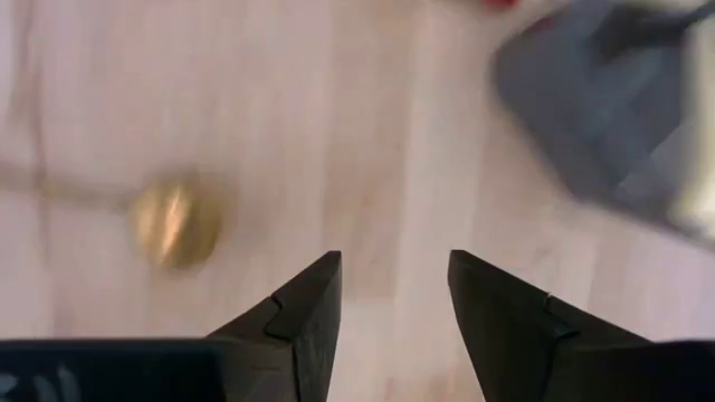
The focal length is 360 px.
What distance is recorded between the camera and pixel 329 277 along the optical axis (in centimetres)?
8.5

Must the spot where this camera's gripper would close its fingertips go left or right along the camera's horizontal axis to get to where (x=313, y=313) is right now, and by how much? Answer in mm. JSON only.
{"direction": "left", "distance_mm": 19}

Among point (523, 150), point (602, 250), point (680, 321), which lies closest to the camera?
point (523, 150)

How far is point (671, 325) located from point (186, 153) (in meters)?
0.357

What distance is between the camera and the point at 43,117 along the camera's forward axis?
0.174 metres

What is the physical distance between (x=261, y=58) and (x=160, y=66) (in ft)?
0.165

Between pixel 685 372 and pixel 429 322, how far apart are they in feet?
0.669

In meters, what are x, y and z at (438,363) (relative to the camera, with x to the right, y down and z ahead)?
(0.052, 0.106, 0.238)

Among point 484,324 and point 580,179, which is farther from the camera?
point 580,179

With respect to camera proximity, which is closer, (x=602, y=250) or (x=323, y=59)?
(x=323, y=59)

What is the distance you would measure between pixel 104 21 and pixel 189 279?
13.6cm

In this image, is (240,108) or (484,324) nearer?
(484,324)

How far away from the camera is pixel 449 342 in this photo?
0.776 feet

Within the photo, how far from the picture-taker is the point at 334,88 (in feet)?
0.648

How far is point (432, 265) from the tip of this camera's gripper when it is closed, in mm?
123

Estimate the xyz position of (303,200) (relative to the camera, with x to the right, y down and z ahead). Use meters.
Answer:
(-0.032, -0.001, 0.204)

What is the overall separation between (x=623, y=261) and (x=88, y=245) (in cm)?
33.6

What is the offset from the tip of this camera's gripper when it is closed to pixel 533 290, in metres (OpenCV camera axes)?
(0.027, 0.000, -0.032)

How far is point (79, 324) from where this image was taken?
7.58 inches

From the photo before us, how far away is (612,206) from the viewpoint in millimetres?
242

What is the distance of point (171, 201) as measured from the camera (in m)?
0.191

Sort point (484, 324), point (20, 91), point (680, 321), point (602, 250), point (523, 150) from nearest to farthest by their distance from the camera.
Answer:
point (484, 324)
point (20, 91)
point (523, 150)
point (602, 250)
point (680, 321)

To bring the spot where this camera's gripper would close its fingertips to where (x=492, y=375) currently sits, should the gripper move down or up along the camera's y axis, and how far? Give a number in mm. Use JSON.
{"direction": "down", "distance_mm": 20}

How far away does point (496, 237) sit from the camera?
23.1 centimetres

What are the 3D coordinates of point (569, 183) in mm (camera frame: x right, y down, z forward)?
(136, -13, 233)

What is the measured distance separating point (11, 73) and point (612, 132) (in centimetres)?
33.6

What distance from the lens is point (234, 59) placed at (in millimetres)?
186
